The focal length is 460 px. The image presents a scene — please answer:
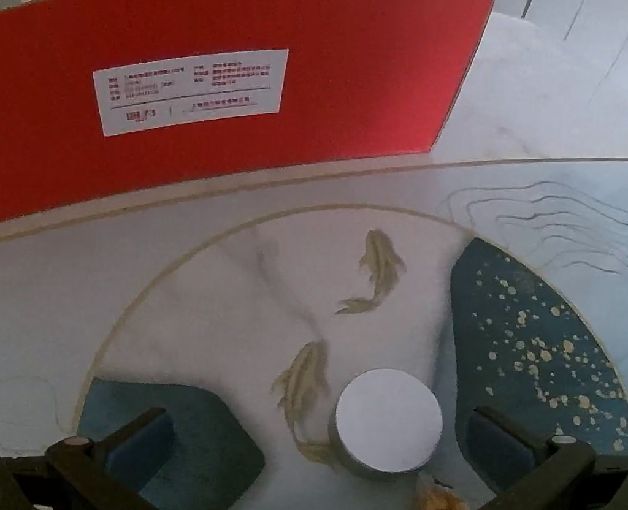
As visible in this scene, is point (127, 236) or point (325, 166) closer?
point (127, 236)

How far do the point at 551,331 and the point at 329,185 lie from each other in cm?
13.5

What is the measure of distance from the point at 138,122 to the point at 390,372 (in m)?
0.147

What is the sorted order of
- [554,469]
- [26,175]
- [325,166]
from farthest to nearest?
[325,166], [26,175], [554,469]

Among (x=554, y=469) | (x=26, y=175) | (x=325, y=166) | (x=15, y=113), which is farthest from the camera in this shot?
(x=325, y=166)

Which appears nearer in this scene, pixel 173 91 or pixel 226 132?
pixel 173 91

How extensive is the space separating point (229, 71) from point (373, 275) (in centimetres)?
11.0

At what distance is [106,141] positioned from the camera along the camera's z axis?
0.186m

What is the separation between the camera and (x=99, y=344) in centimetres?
16.7

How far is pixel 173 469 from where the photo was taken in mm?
142

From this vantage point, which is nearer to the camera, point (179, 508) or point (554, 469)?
point (554, 469)

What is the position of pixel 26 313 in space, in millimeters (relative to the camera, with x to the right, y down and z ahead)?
(-124, 22, 169)

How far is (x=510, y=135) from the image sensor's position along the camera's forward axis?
0.989ft

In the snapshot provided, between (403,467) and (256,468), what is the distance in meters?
0.051

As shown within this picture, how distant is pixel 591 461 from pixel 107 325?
173 mm

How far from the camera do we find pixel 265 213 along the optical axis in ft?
0.721

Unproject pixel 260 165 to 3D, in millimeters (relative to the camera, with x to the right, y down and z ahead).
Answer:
(-27, -46, 234)

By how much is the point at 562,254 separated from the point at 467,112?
0.129 meters

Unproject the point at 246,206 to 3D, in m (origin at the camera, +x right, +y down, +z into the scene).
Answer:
(-0.032, -0.024, 0.221)

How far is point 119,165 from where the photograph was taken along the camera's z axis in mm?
201

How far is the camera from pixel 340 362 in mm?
177

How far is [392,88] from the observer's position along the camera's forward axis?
0.709ft

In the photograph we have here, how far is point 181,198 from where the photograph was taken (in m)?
0.219
